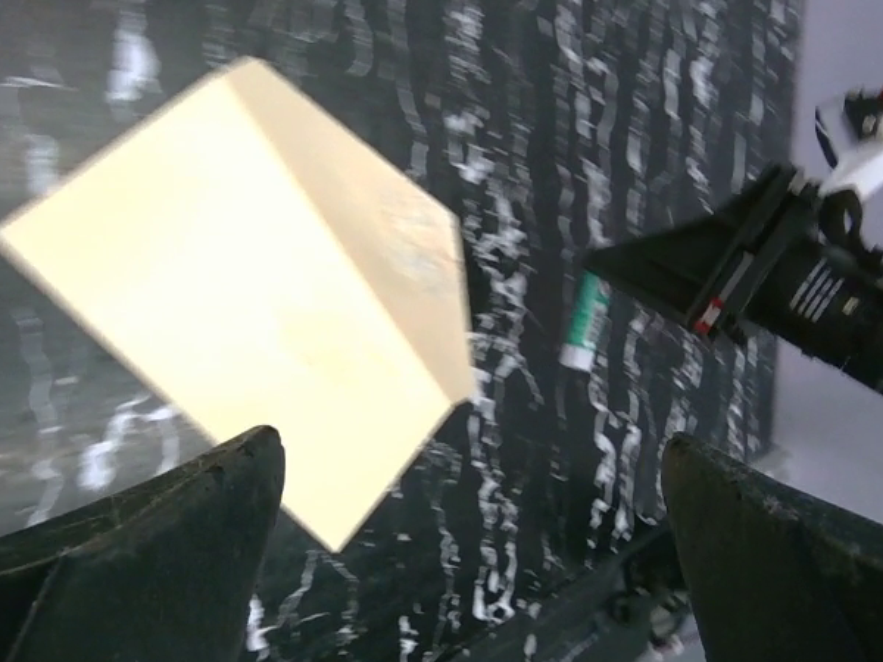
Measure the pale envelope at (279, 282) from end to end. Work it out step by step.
True span ≈ 22.1 cm
Opposite edges: (120, 139), (438, 424)
Span in pixels = √((438 - 120)² + (424 - 139)²) = 427 px
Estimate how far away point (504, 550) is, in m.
0.456
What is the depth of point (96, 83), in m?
0.242
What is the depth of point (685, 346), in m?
0.613
